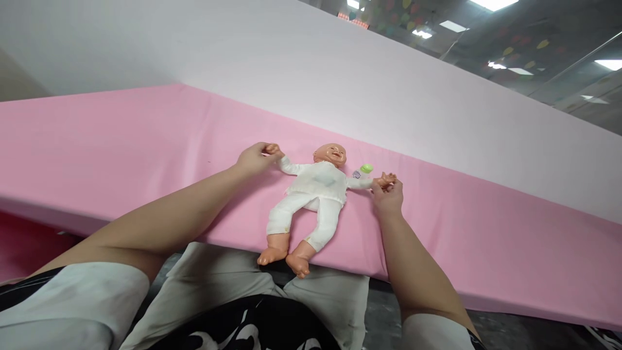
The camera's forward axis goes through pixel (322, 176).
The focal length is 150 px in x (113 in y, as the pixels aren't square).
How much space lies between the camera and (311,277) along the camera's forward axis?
1.480 feet

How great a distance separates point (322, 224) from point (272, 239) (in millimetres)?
107

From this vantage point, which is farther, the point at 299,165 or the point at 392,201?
the point at 299,165

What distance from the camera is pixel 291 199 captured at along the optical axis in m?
0.359

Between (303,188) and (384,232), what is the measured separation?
261mm

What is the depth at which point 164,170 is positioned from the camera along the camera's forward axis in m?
0.393

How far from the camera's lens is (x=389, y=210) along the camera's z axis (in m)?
0.396

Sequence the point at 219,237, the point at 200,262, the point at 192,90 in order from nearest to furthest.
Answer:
1. the point at 219,237
2. the point at 200,262
3. the point at 192,90

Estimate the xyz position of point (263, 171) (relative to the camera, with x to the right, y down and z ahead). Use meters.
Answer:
(-0.148, -0.015, 0.378)

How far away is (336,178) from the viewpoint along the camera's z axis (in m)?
0.458

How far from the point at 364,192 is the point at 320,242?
0.279 meters

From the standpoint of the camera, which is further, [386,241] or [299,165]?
[299,165]

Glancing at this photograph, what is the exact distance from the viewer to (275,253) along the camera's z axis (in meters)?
0.285

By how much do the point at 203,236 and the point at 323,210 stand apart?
253mm

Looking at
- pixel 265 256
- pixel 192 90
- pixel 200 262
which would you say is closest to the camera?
pixel 265 256

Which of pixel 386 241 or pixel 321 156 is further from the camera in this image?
pixel 321 156

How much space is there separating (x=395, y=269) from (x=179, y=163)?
2.134ft

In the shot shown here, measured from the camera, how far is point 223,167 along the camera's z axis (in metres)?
0.449

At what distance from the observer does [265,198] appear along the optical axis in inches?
15.80

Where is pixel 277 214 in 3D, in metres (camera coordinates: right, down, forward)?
(-0.097, 0.111, 0.326)

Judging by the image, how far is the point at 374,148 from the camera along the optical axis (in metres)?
0.857

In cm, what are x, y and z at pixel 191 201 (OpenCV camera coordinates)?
(-24.3, 6.2, 27.9)

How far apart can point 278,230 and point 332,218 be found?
0.124m
